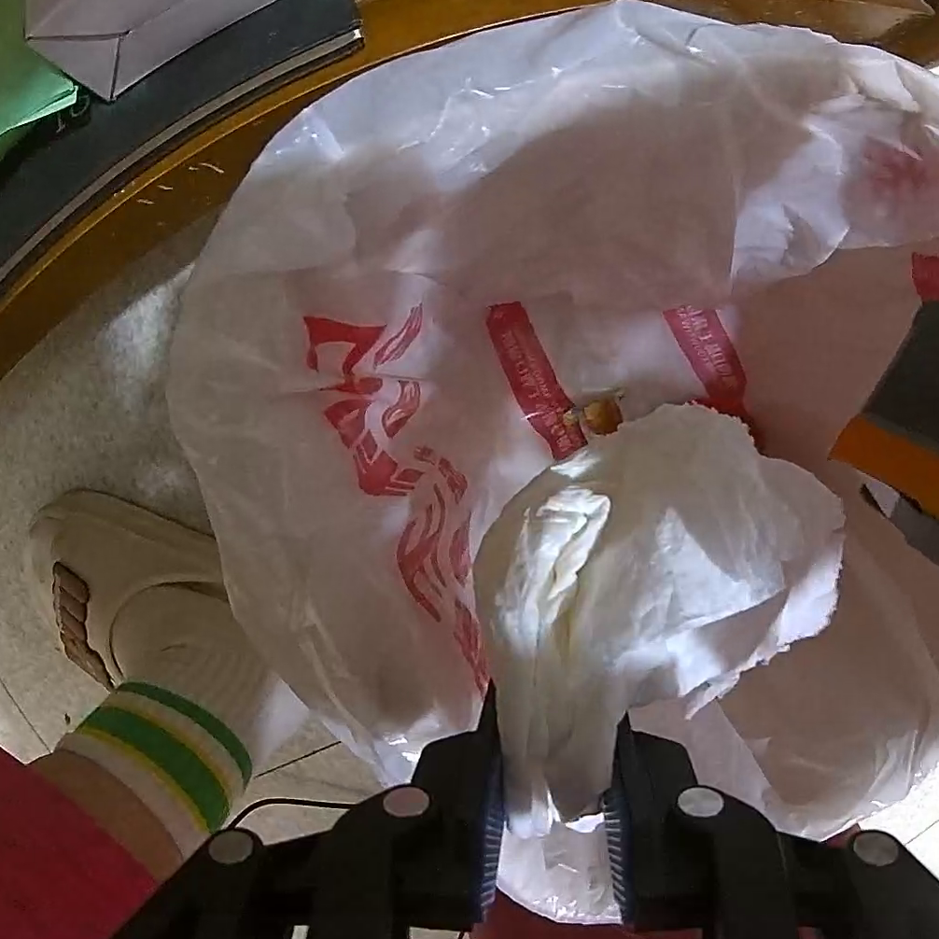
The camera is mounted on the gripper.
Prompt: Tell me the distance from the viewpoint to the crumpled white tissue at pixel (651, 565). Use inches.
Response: I'd estimate 3.6 in.

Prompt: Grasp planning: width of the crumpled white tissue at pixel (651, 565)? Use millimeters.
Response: I'd say 52 mm.

